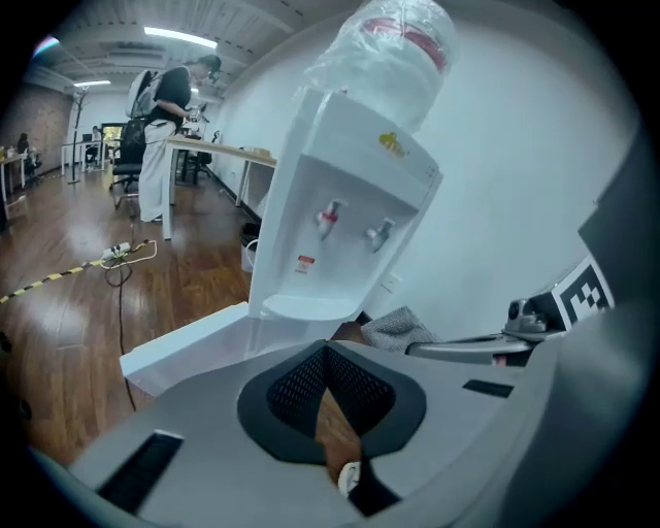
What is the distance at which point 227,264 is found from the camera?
0.965 metres

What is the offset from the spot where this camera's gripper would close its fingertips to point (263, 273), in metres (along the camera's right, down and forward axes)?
(-0.125, -0.032, 0.159)

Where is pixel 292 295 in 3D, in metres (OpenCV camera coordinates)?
(-0.081, 0.076, 0.345)

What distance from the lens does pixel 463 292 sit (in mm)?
611

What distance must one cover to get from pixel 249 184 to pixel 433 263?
2.147 metres

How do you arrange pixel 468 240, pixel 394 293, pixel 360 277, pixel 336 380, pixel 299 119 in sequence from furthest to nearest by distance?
pixel 394 293
pixel 468 240
pixel 360 277
pixel 299 119
pixel 336 380

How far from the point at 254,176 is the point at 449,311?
224.7 centimetres

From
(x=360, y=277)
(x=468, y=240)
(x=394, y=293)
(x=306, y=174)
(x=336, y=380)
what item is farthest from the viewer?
(x=394, y=293)

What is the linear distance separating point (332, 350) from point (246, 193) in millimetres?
2271

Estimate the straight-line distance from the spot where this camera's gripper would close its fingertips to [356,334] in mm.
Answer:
893

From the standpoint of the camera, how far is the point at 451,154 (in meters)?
0.537

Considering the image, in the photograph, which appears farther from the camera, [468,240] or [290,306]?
[468,240]

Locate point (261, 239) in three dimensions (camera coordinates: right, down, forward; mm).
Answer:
(-104, -35, 232)

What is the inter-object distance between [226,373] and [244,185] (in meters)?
2.362

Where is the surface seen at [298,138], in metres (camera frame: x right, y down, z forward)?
(-0.037, -0.156, 0.164)

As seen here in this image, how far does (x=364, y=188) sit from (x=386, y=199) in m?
0.050

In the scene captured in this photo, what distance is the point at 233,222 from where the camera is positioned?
150.7cm

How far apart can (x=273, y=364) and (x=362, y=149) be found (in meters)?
0.257

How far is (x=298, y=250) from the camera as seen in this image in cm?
28.7

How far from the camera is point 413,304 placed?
782mm

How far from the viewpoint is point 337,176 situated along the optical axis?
21.5 centimetres

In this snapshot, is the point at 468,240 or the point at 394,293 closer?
the point at 468,240

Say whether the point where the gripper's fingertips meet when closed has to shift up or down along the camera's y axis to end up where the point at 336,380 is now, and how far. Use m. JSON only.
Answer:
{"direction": "down", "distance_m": 0.022}

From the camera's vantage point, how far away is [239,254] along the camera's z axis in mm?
1110

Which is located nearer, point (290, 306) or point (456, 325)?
point (290, 306)

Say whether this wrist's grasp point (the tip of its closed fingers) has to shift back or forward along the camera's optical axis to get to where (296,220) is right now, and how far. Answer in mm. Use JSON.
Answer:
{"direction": "forward", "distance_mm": 137}

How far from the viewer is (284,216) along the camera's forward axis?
0.754ft
